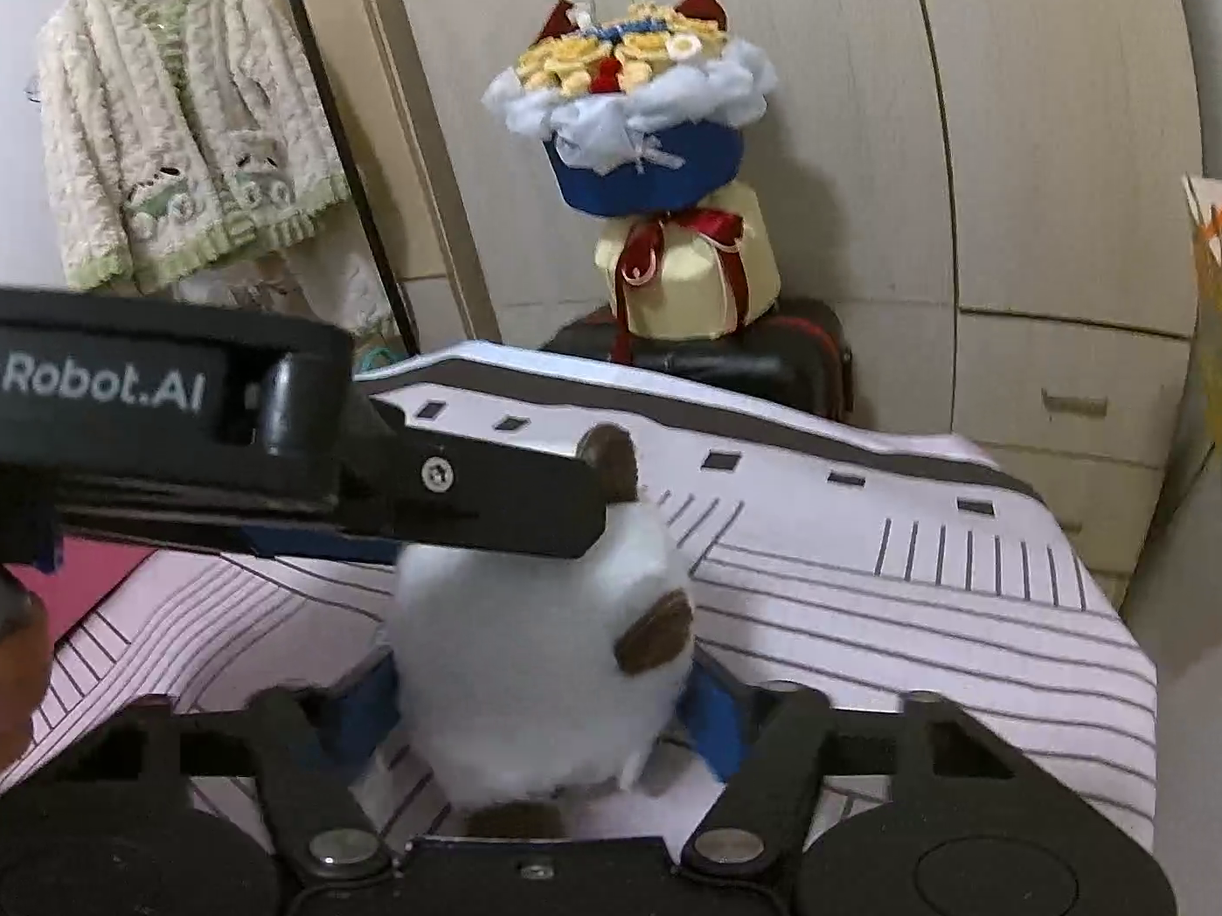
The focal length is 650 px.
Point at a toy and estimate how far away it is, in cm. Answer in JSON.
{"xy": [544, 658], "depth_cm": 11.5}
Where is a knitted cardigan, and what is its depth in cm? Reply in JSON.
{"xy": [185, 125], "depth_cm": 83.7}
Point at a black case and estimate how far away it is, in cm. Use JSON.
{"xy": [727, 352], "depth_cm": 63.6}
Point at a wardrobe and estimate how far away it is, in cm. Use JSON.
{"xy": [1024, 169], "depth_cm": 49.7}
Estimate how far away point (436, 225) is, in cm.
112.3
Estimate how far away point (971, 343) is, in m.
0.660
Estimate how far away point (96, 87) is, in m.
0.705
